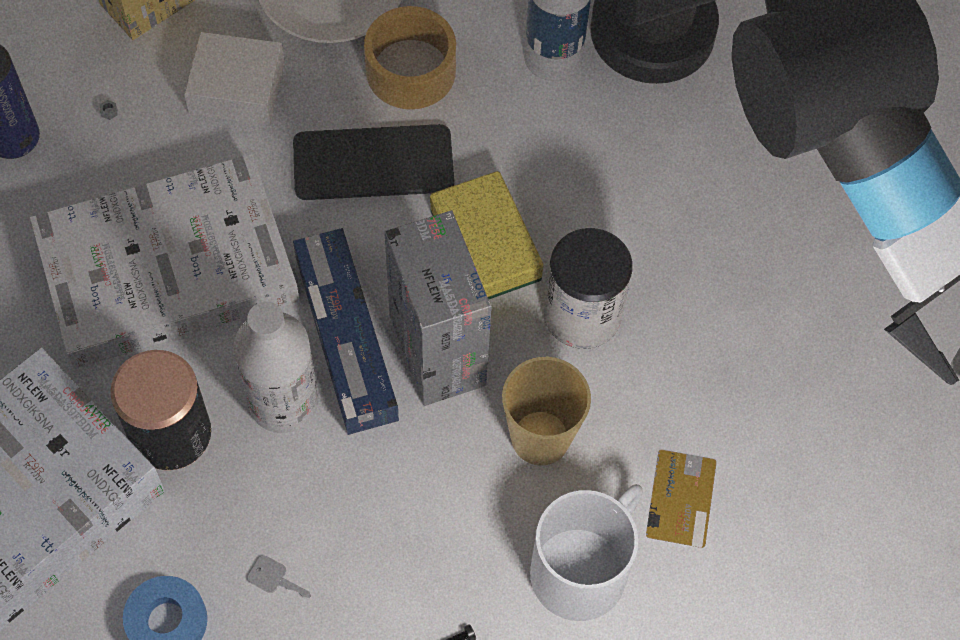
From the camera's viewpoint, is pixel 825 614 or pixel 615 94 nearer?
pixel 825 614

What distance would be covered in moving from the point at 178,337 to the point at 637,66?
0.527 meters

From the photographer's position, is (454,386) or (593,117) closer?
(454,386)

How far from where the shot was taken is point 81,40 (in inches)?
68.73

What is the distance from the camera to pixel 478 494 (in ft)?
5.078

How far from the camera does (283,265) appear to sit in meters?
1.603

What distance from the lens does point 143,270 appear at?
1597 mm

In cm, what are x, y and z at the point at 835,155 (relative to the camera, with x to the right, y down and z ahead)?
(24.5, -11.3, 117.7)

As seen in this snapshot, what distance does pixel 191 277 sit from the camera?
5.234 ft

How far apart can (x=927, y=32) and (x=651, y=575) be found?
0.583 m

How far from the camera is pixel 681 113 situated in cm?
172.4

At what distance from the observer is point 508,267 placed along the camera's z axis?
5.283 feet

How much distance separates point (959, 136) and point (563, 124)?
39.8 cm

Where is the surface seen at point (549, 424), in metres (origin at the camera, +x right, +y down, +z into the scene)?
(0.064, 0.096, 1.574)

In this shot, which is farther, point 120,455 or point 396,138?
point 396,138

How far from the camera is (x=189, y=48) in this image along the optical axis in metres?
1.744

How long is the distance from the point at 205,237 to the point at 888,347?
2.144 ft
